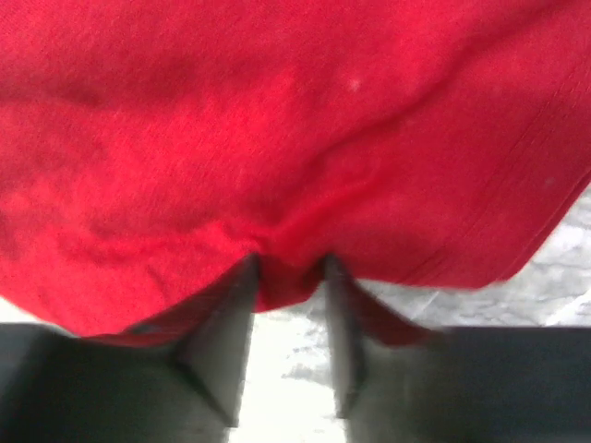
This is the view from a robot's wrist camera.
Measured from the fingertips, the red cloth at (407, 137) is 7 centimeters away.
